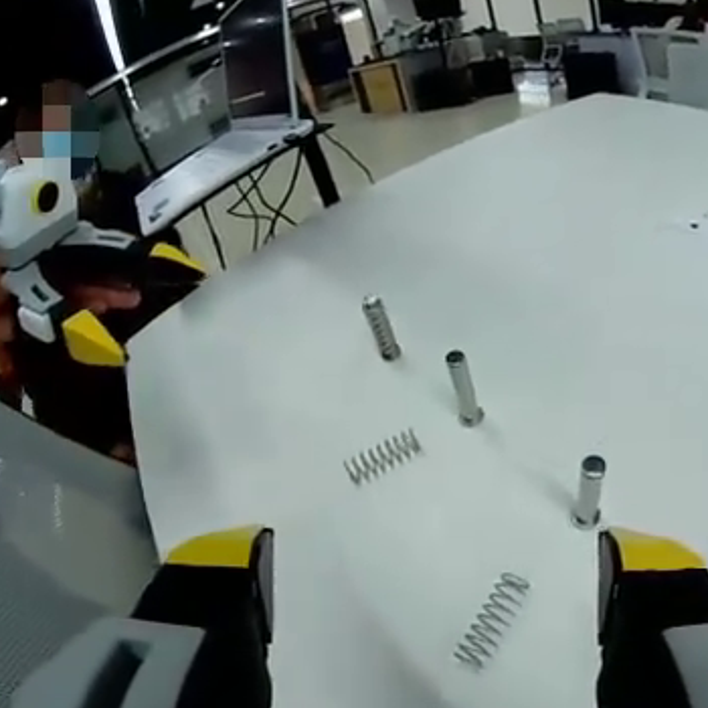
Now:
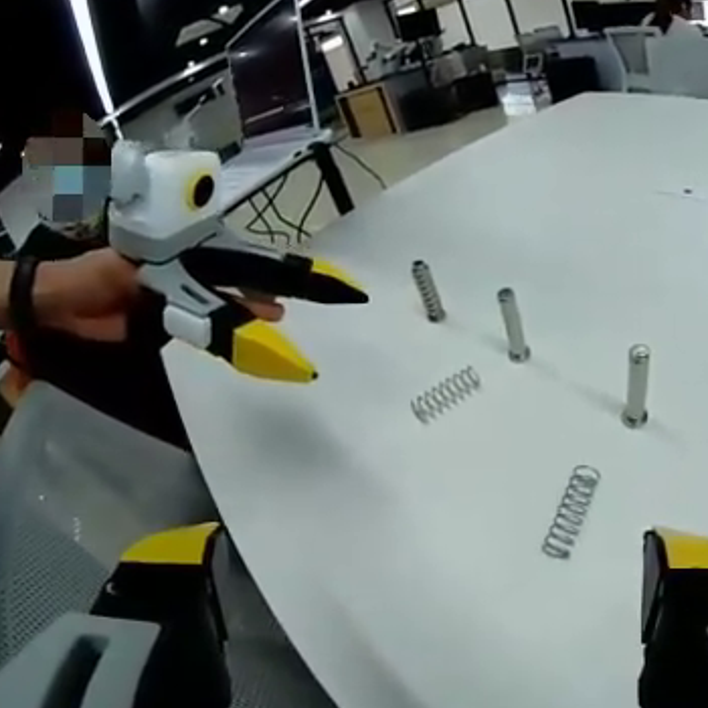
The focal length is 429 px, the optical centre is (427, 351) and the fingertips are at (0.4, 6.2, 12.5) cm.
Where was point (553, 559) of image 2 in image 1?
[464, 669]
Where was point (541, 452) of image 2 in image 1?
[475, 539]
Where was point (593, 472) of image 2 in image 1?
[523, 580]
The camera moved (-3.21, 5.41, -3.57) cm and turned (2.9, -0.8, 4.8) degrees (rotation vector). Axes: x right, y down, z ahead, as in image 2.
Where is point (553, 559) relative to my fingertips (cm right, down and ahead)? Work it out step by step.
In image 1: (464, 669)
Lens distortion: too large to triangulate
Depth ≈ 20.0 cm
Right of the camera ≈ 6.6 cm
Down from the camera ≈ 11.0 cm
From the fingertips = (right, down, depth) - fingertips = (6.6, 11.0, 20.0) - (0.4, 6.2, 12.5) = (6.2, 4.8, 7.5) cm
If I closed now, would that point be between the fingertips? no
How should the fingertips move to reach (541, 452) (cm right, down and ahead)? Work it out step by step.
In image 1: (475, 539)
Lens distortion: too large to triangulate
Depth ≈ 25.4 cm
Right of the camera ≈ 7.0 cm
Down from the camera ≈ 6.3 cm
From the fingertips = (right, down, depth) - fingertips = (7.0, 6.3, 25.4) - (0.4, 6.2, 12.5) = (6.6, 0.1, 12.9) cm
If I closed now, would that point be between the fingertips? no
